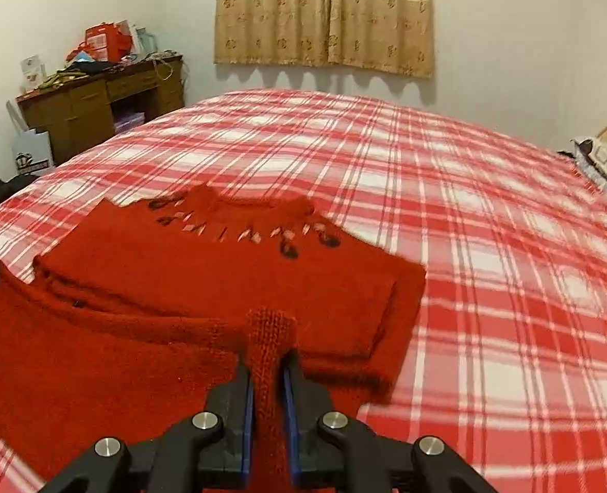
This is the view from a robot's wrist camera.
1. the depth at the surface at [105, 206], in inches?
That's 15.1 inches.
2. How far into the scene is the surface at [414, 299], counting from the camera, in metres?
Roughly 0.278 metres.
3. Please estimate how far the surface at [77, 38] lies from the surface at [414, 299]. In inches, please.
Just about 103.7 inches.
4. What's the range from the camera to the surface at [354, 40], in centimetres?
About 171.6 centimetres from the camera.
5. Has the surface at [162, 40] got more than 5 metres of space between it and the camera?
No.
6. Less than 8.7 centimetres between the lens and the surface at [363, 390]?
No.
